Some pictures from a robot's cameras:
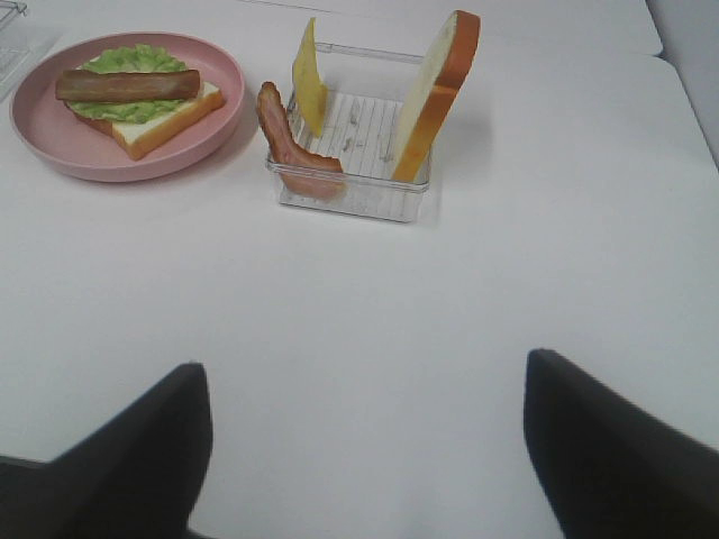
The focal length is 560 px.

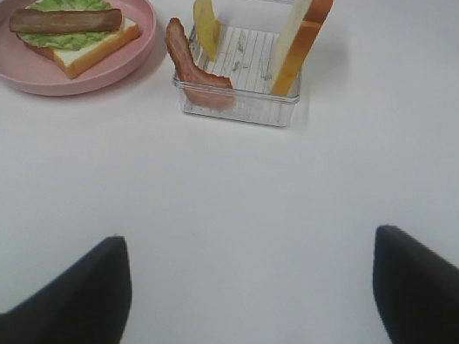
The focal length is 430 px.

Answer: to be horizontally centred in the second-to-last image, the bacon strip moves right.
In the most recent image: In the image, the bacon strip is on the left.
